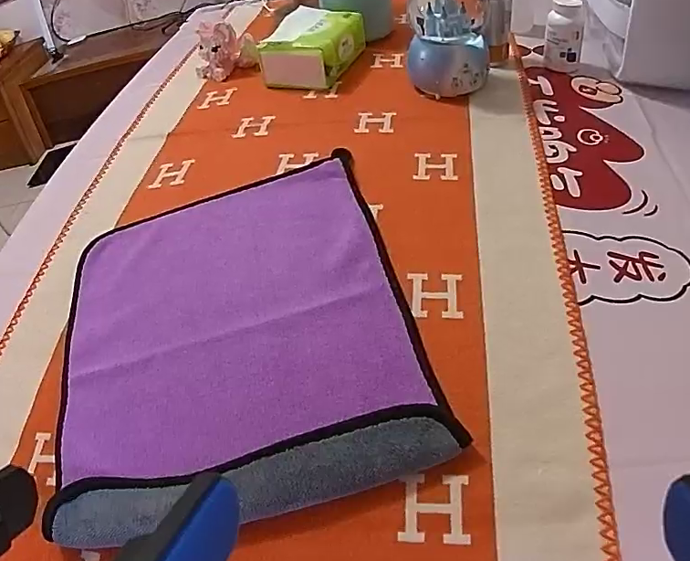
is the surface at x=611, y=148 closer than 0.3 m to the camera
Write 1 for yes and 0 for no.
0

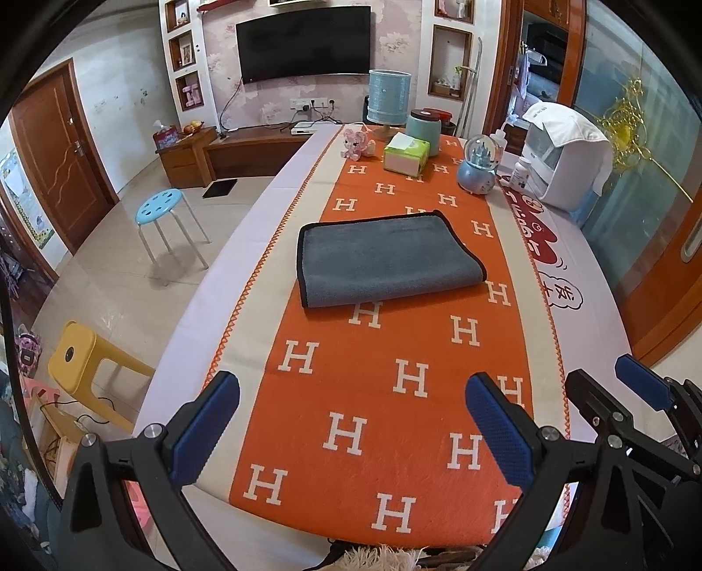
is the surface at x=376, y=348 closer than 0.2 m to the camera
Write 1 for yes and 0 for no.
0

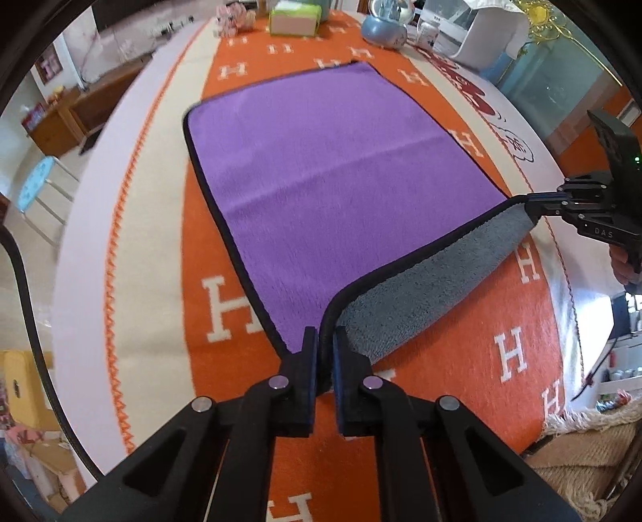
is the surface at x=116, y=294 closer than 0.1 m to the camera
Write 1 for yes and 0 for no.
0

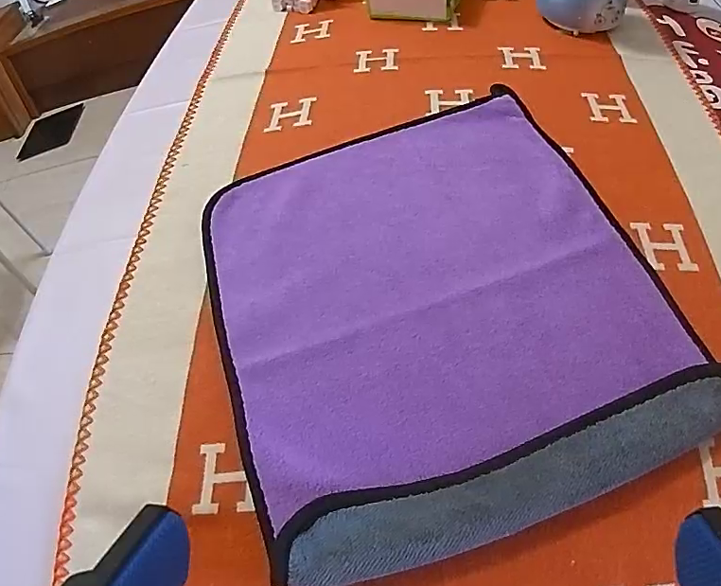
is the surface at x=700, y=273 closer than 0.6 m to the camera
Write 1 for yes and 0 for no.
1

